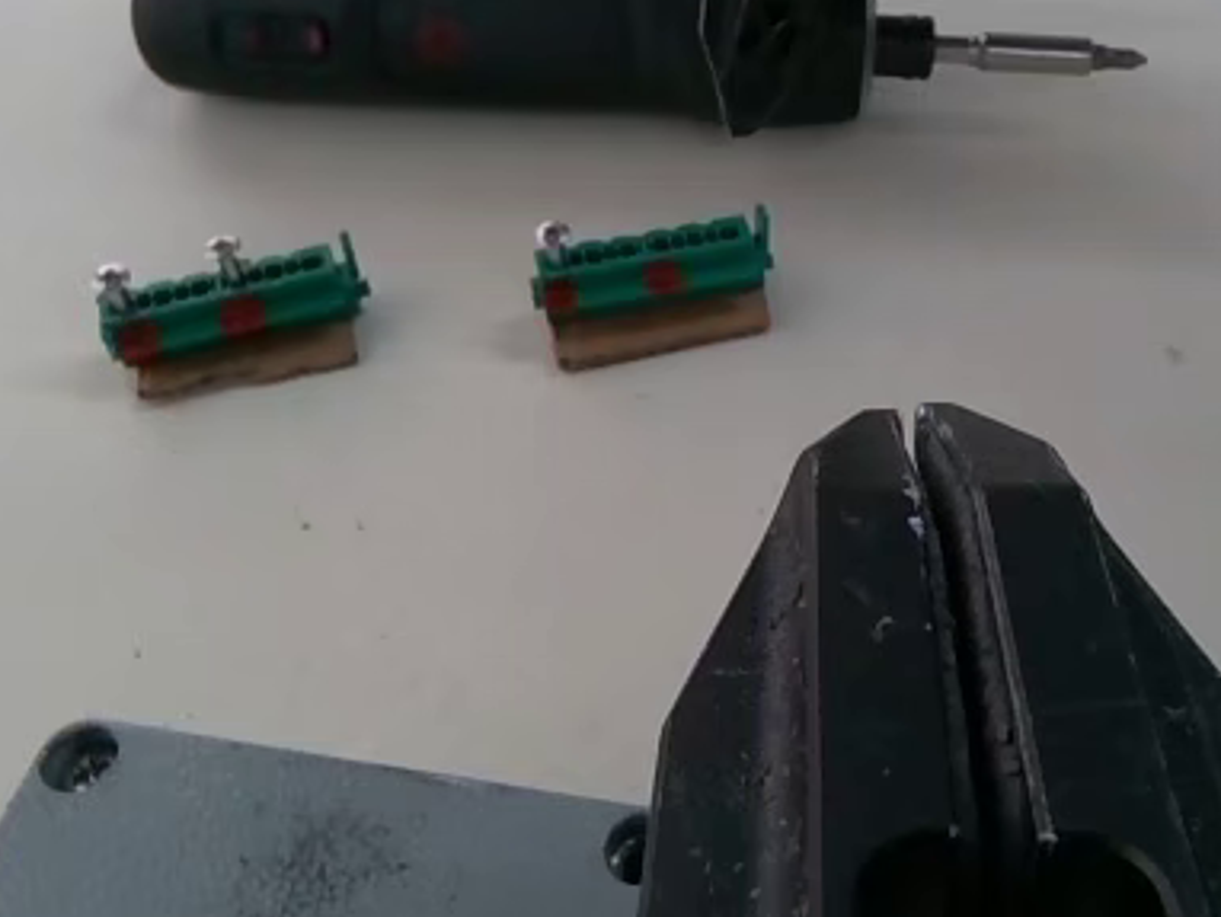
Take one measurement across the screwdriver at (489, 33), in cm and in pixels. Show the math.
Physical span ≈ 24.2 cm
Edges: (131, 18), (1143, 63)
Span in pixels = sqrt((1143 - 131)^2 + (63 - 18)^2) = 1013 px
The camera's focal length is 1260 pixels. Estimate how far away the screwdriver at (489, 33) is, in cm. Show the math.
Distance = focal length * physical span / span in pixels = 1260 * 24.2 / 1013 = 30.1 cm
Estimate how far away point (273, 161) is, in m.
0.293
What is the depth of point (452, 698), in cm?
20.2
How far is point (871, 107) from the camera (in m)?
0.313
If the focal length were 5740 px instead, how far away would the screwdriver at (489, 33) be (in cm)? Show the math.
Distance = focal length * physical span / span in pixels = 5740 * 24.2 / 1013 = 137.1 cm
